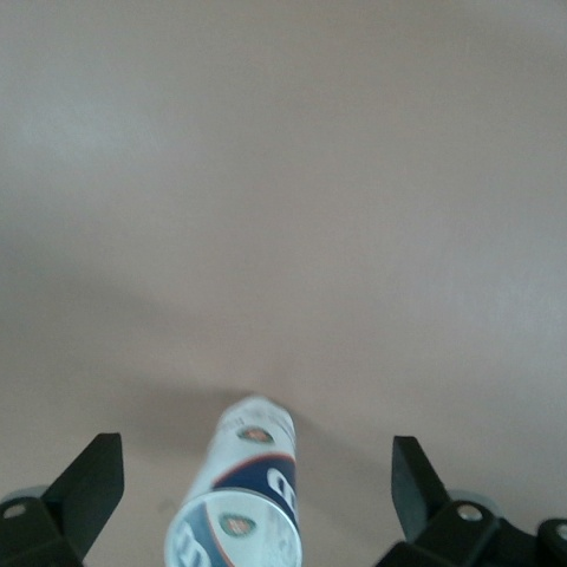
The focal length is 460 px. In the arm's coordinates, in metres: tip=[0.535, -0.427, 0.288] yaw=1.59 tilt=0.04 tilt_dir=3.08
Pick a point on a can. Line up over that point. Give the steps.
Can: pixel (242, 502)
Where the gripper would land: (275, 335)
Offset right in the picture ≈ -0.014 m
Offset up in the picture ≈ -0.059 m
Picture right, in the arm's axes = (cos(yaw), sin(yaw)) = (cos(1.59), sin(1.59)) = (-0.019, 1.000)
Picture up, in the arm's axes = (-sin(yaw), cos(yaw)) = (-1.000, -0.019)
Move = offset right × picture right + offset up × picture up = -0.014 × (-0.019, 1.000) + (-0.059) × (-1.000, -0.019) = (0.059, -0.013) m
Goal = tip + move = (0.535, -0.427) + (0.059, -0.013) = (0.594, -0.440) m
Distance to move = √(0.059² + (-0.013)²) = 0.060 m
Lined up already (within 0.02 m)? 0.060 ≥ 0.02, so no
